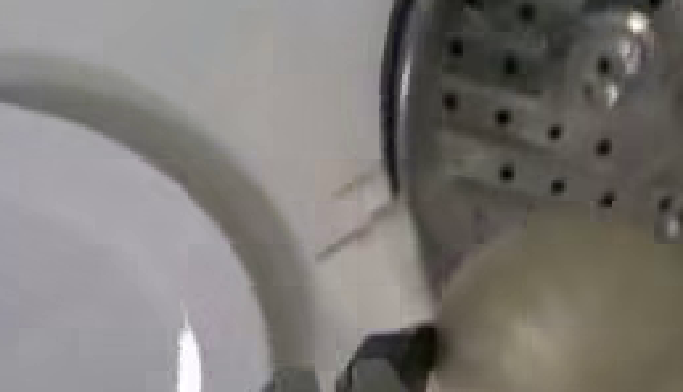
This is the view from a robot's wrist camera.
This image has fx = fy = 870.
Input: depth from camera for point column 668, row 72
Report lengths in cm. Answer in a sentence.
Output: Point column 668, row 72 is at a depth of 36.3 centimetres.
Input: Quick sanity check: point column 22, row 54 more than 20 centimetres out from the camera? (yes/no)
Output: Yes
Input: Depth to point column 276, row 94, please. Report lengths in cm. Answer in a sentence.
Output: The camera is separated from point column 276, row 94 by 50.7 centimetres.
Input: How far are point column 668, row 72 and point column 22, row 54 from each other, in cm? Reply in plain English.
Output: Straight-line distance, point column 668, row 72 to point column 22, row 54: 33.6 centimetres.
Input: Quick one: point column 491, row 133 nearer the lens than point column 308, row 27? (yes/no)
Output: Yes
